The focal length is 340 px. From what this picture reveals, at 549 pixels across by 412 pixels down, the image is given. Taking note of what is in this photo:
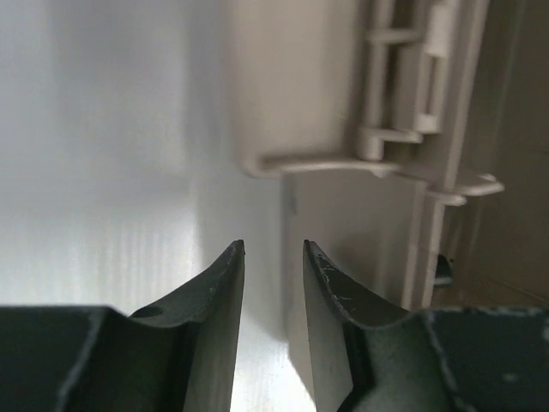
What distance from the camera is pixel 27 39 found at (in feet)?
0.408

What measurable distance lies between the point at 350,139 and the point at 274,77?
1.16 inches

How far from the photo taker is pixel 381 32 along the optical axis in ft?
0.276

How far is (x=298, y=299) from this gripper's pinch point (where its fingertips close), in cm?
6.5

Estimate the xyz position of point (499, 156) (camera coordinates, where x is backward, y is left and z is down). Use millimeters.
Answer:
(-258, -173, -41)

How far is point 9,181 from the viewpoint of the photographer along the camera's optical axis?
13.3cm

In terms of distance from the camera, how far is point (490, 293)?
0.275 meters

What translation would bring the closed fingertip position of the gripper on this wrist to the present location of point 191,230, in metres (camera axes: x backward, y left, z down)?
(-0.026, 0.043, -0.006)

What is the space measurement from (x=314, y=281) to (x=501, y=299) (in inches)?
9.65

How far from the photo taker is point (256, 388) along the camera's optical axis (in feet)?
0.751

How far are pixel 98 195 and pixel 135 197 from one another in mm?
16

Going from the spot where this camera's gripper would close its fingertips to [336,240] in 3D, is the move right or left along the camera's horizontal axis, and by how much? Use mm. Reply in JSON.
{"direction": "right", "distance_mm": 27}

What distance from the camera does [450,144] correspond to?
8.6cm

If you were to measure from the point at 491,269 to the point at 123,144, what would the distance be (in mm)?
287

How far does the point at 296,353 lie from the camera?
0.718 ft

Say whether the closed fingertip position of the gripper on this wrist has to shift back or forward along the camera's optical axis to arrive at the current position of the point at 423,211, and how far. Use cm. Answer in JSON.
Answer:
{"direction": "back", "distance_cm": 5.6}

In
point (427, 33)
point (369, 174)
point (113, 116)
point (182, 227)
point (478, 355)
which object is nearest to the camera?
point (478, 355)

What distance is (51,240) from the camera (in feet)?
0.479

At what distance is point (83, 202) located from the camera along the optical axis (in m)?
0.148

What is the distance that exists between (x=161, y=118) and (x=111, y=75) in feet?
0.085

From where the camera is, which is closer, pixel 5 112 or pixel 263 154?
pixel 263 154

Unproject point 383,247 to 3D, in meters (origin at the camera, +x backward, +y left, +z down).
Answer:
(-0.110, -0.035, 0.013)

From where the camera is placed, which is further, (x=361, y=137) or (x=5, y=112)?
(x=5, y=112)

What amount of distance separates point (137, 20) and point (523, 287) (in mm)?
305

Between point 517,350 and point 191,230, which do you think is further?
point 191,230

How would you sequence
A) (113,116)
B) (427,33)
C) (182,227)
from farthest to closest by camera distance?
(182,227), (113,116), (427,33)

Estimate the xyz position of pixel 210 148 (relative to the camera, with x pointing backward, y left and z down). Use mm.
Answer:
(-168, 34, -30)
